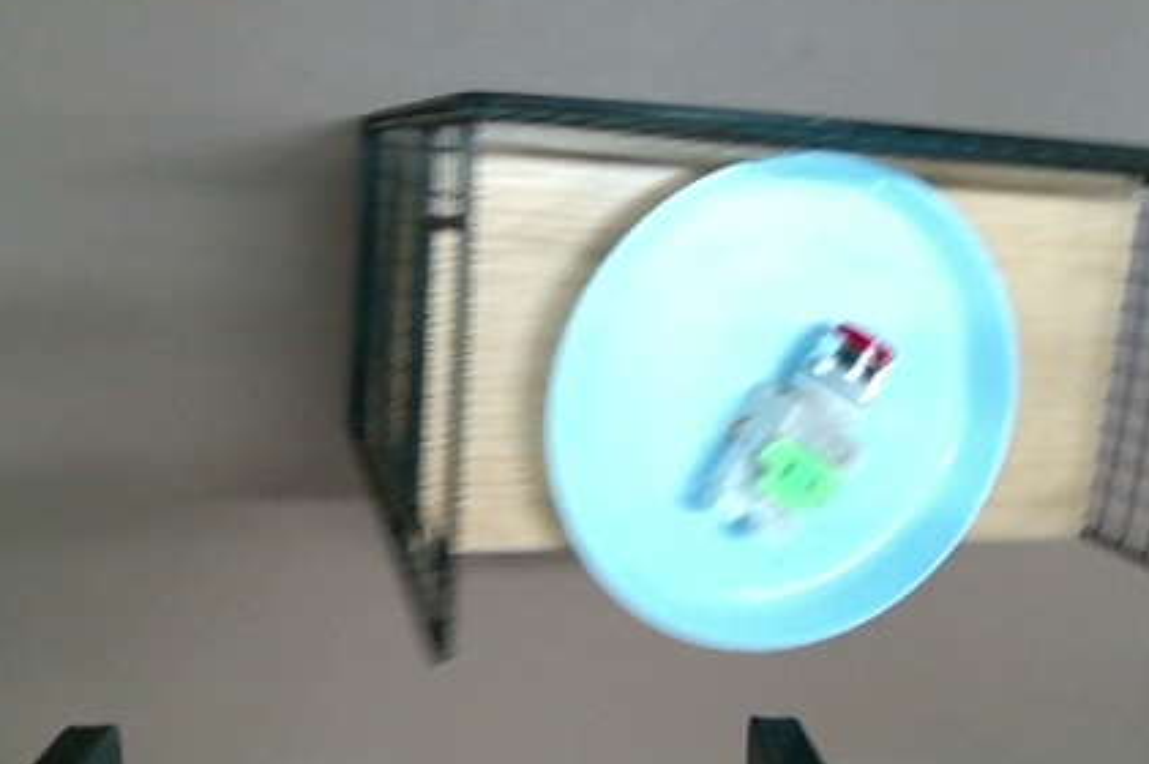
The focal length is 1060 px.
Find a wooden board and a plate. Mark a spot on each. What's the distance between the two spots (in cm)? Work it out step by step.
Wooden board: pixel (549, 208), depth: about 36.5 cm
Plate: pixel (781, 249), depth: about 38.3 cm
Gap in the image plane: about 8.6 cm
Depth gap = 38.3 - 36.5 = 1.8 cm
Total distance = sqrt(gap in the image plane^2 + depth gap^2) = sqrt(8.6^2 + 1.8^2) = 8.8 cm
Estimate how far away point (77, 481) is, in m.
0.502
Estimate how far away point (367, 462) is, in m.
0.519
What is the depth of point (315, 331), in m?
0.515
